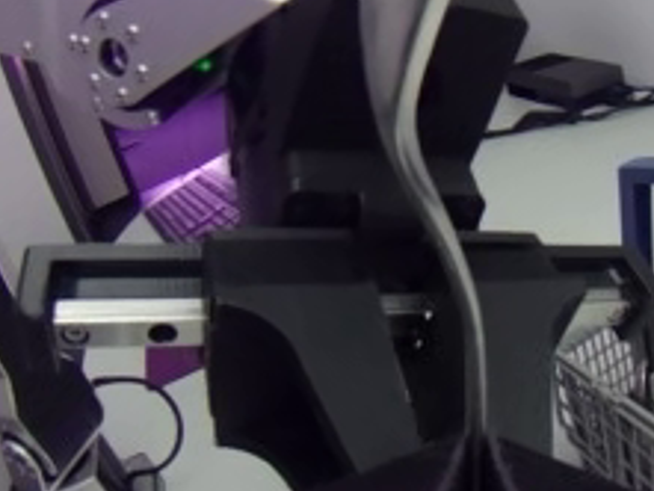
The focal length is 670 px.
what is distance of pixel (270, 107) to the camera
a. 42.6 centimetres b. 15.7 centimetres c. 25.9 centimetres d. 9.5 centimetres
b
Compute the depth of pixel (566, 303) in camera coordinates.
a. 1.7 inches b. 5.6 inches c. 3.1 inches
b
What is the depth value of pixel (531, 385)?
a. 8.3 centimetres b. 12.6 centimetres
b
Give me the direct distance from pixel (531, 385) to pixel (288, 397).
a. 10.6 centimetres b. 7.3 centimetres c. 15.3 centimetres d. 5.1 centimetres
d
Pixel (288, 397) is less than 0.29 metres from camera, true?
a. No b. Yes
b
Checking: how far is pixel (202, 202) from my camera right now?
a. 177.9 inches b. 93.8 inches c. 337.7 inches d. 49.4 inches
d
